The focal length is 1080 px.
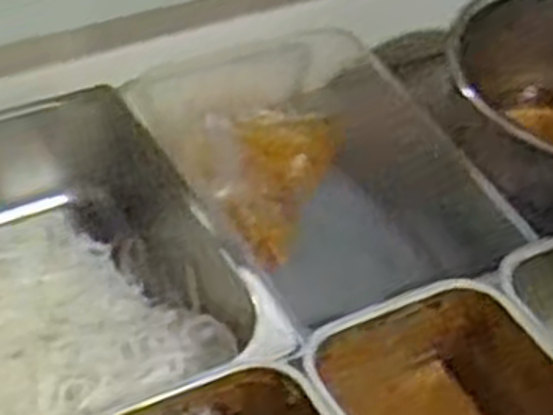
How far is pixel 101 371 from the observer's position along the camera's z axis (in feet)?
2.462

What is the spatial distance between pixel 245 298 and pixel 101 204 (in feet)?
0.689

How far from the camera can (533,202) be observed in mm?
870

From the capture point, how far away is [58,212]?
856 millimetres

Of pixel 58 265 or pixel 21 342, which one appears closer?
pixel 21 342

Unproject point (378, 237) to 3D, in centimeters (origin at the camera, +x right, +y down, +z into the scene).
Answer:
(9.5, 2.8, 100.4)

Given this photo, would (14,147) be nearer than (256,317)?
No

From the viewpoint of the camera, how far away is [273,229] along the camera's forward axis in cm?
90.0

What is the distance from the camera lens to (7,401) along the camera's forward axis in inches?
28.52

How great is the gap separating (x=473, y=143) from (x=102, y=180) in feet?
1.017

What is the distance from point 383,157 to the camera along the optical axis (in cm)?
99.0

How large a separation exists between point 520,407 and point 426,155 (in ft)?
0.927

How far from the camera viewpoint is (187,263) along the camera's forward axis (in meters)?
0.823

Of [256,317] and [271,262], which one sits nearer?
[256,317]

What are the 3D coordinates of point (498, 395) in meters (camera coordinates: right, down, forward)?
(0.154, 0.130, 0.747)

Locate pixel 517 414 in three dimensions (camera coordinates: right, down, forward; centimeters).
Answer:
(16.4, 14.1, 73.7)

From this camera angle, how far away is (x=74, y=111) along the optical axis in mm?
869

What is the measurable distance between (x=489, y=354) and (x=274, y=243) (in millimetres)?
224

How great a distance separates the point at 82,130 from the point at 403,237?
30.5 centimetres

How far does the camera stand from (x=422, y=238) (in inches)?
37.62

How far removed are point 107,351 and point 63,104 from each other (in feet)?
0.703
